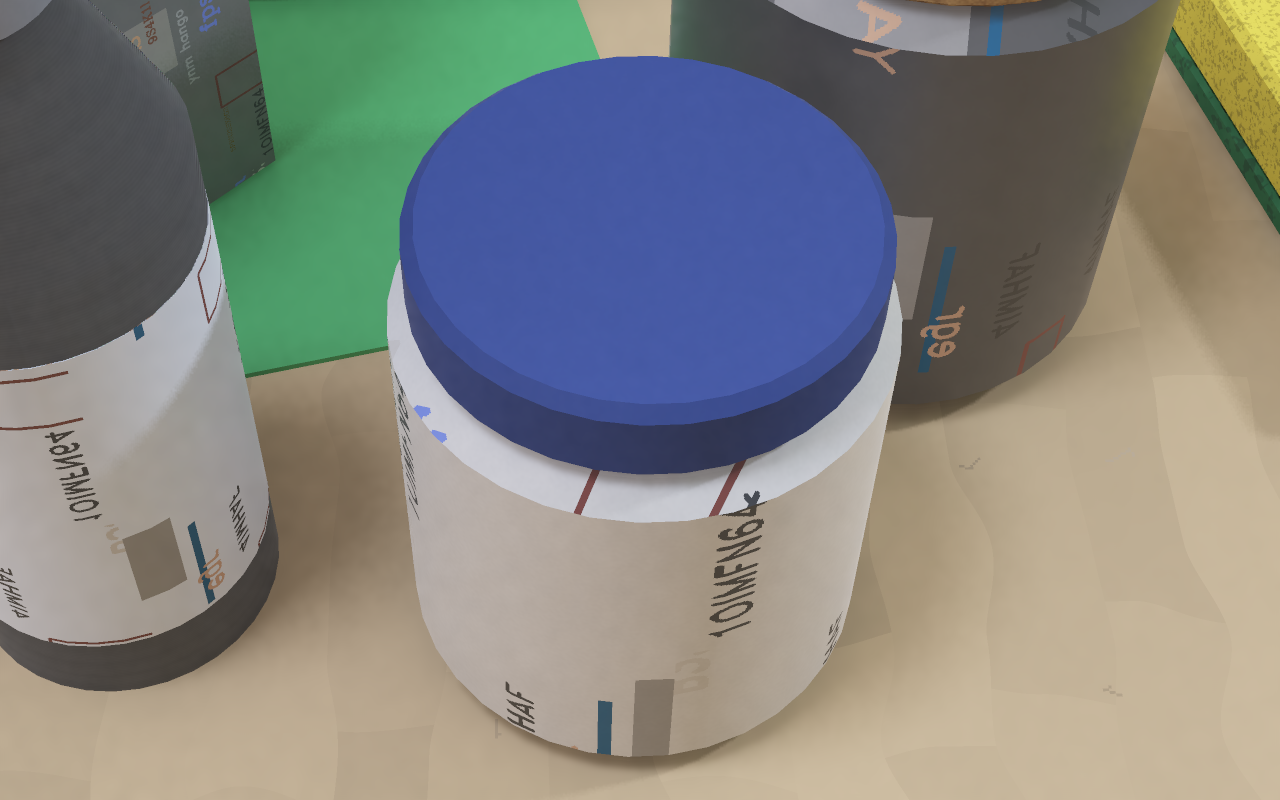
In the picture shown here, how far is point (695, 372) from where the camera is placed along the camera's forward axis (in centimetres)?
26.3

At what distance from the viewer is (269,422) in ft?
1.227

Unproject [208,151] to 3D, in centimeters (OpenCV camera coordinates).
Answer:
(-8.6, -4.9, 39.5)

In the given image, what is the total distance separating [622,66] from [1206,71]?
17.8cm

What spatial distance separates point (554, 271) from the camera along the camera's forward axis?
0.274 metres

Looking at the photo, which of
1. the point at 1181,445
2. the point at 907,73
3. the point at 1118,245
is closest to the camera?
the point at 907,73

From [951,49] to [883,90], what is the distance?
0.043 feet

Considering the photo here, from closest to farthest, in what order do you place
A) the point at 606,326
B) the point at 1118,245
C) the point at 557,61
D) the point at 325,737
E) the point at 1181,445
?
the point at 606,326 < the point at 325,737 < the point at 1181,445 < the point at 1118,245 < the point at 557,61

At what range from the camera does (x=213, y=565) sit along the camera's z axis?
32.5cm

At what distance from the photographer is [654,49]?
1.441ft

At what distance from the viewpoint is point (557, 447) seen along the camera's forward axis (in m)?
0.268

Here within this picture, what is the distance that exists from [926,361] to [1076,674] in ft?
0.202

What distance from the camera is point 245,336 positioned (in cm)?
38.5

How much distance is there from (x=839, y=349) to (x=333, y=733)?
120 mm

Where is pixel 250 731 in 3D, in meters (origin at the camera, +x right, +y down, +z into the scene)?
(-0.065, 0.056, 0.334)

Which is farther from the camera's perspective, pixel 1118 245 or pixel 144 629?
pixel 1118 245

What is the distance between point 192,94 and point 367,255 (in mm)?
46

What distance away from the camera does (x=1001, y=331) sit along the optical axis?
36.0cm

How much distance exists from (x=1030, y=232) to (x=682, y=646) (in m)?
0.097

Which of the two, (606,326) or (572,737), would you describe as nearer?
(606,326)

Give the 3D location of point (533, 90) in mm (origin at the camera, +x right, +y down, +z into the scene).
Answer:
(-16, -46, 295)

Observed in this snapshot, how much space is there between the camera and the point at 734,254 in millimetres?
276

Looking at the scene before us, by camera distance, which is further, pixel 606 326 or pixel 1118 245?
pixel 1118 245
